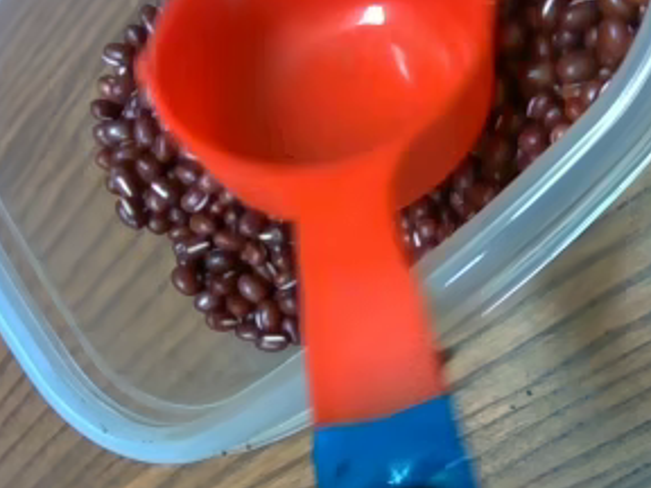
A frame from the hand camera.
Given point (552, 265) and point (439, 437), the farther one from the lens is point (552, 265).
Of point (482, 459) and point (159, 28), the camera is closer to point (159, 28).
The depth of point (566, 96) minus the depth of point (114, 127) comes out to -2 inches.
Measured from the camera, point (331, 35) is 6 inches away.
